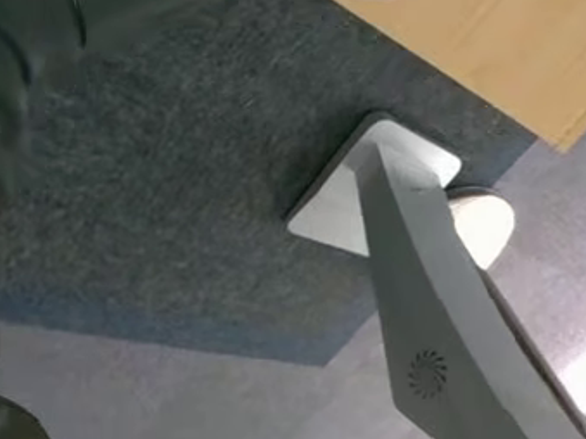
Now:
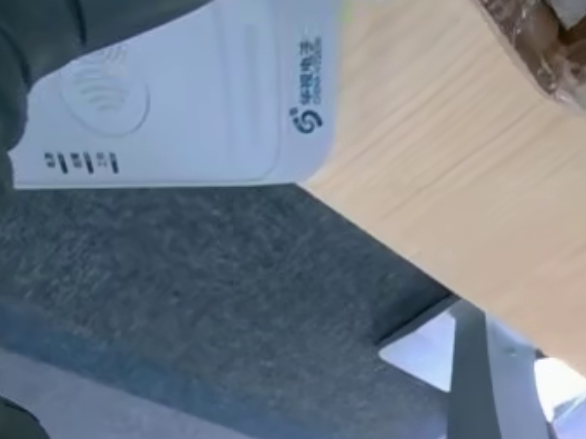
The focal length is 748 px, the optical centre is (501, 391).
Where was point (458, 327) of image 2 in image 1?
[360, 181]
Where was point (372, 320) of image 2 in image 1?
[271, 193]
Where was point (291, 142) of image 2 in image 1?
out of view
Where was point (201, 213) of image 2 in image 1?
[54, 106]
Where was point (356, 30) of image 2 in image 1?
out of view
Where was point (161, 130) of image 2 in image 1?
out of view
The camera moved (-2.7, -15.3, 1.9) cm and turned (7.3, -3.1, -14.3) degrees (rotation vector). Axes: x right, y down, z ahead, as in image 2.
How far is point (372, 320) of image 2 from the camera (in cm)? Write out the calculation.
In image 1: (271, 193)
Lens distortion: small
Without the rotation = (271, 193) rotated by (-7.3, 3.1, 14.3) degrees = (362, 250)
Disparity in y = 250 - 320 = -70 px
Pixels from centre = 250 - 391 = -141 px
Depth = (focal length * move down - pixels from centre * move ahead) / disparity = (748 * (-15.3) - (-141) * 1.9) / (-70) = (-11444.4 - (-267.9)) / (-70) = -11176.5 / (-70) = 159.7 cm
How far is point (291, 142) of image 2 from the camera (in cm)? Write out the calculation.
In image 1: out of view, so can't triangulate
Estimated depth: about 27.2 cm
